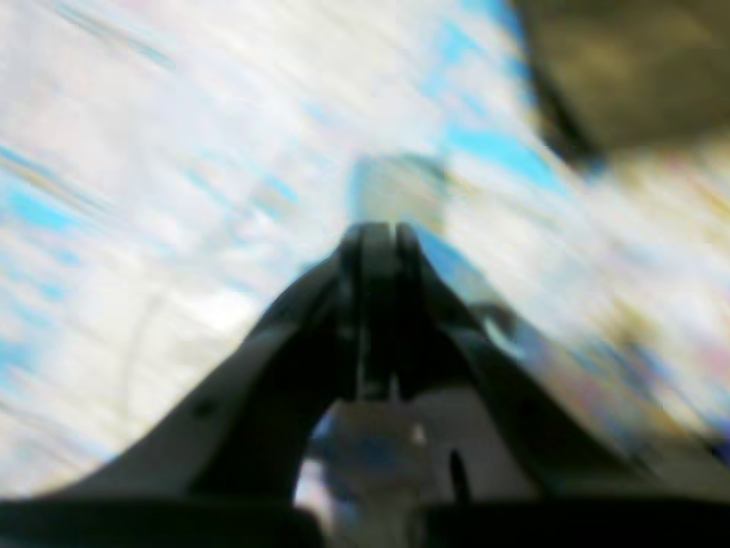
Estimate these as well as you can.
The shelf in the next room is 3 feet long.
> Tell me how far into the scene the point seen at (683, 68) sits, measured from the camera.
about 13.4 centimetres
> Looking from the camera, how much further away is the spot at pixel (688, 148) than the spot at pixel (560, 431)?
about 7.6 centimetres
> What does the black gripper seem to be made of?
It looks like black plastic or painted metal, but the blur makes it hard to be sure.
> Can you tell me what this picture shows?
A very blurry view of a black gripper reaching over a whitish surface with light blue patches, with a dark brownish shape in the upper right corner.
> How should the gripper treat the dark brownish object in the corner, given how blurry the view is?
Approach slowly and grip gently.
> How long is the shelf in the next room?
3 feet
